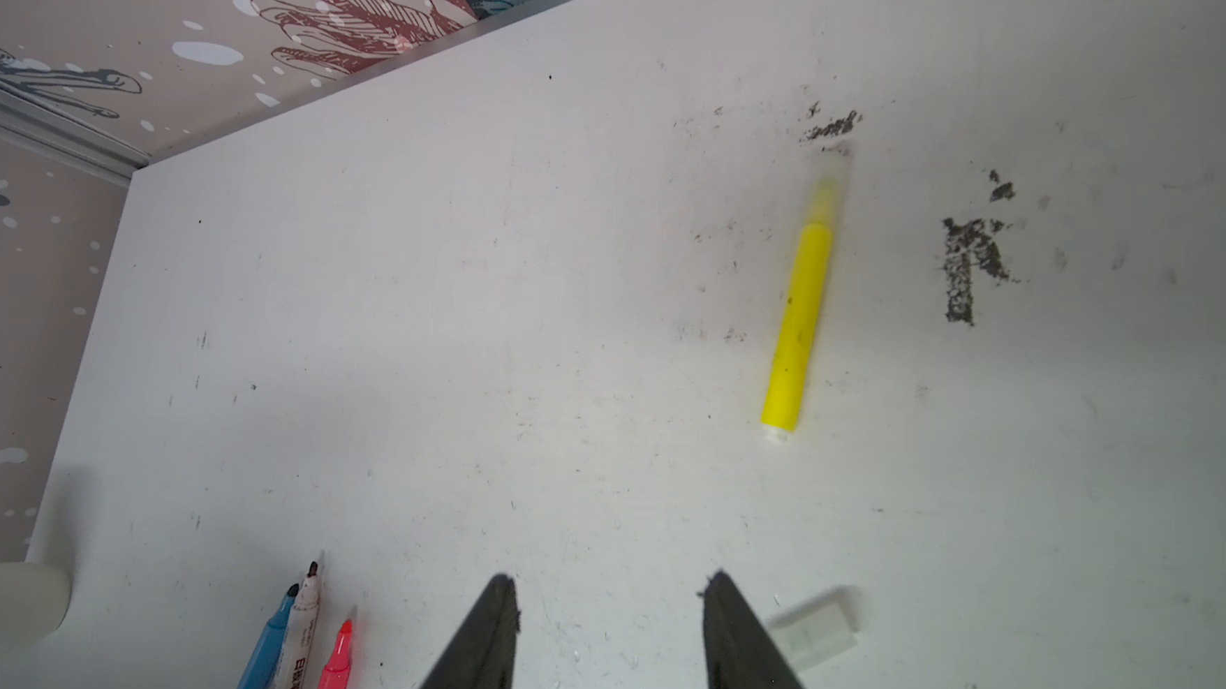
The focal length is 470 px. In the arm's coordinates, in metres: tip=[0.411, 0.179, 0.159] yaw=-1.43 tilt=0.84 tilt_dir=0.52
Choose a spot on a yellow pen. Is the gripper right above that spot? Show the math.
Yellow pen: at (798, 323)
Where the gripper would land: (728, 534)
Gap right in the picture ≈ 0.041 m
Gap up in the picture ≈ 0.088 m
Picture right, in the arm's axes = (cos(yaw), sin(yaw)) = (cos(-1.43), sin(-1.43)) = (0.140, -0.990)
Picture up, in the arm's axes = (-sin(yaw), cos(yaw)) = (0.990, 0.140)
Move = gap right * picture right + gap up * picture up = 0.041 * (0.140, -0.990) + 0.088 * (0.990, 0.140) = (0.093, -0.028) m
Target = tip + move = (0.411, 0.179) + (0.093, -0.028) = (0.504, 0.151) m
Length of the move = sqrt(0.093^2 + (-0.028)^2) = 0.097 m
Lined up (within 0.02 m)? 0.097 >= 0.02, so no
